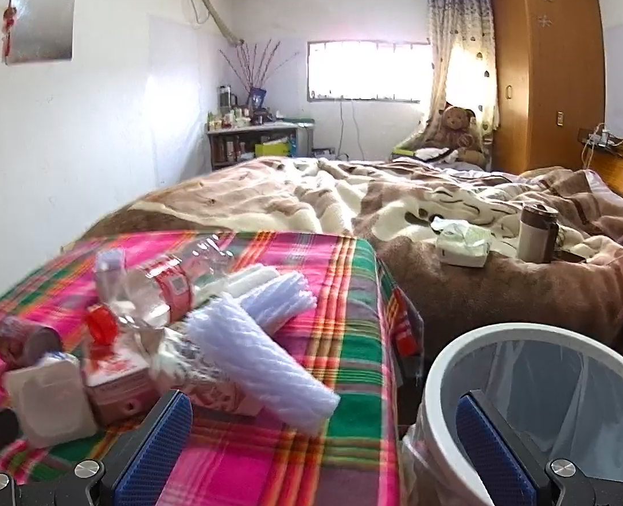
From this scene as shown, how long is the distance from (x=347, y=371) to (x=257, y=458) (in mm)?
106

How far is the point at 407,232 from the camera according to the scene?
29.77 inches

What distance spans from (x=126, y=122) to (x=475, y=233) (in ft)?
5.948

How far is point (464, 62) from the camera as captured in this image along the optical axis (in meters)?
2.237

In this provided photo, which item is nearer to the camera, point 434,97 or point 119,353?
point 119,353

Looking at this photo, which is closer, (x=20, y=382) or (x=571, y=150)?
(x=20, y=382)

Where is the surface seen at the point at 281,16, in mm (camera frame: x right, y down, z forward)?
(-258, -2004, 2479)

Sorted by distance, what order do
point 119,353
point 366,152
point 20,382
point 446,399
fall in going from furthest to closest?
point 366,152 > point 446,399 > point 119,353 > point 20,382

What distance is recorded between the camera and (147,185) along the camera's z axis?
6.306 ft

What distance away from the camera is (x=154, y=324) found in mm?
274

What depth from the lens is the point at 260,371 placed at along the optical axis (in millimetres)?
207

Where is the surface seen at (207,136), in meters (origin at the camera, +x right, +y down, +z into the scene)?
(-0.788, -0.907, 2.524)

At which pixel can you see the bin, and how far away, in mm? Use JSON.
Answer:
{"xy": [450, 373], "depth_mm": 272}

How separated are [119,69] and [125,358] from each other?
1.912 meters

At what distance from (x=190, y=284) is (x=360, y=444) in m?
0.194

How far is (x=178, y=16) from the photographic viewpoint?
1885 millimetres

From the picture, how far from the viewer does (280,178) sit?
1362mm

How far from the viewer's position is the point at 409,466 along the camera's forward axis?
0.735ft
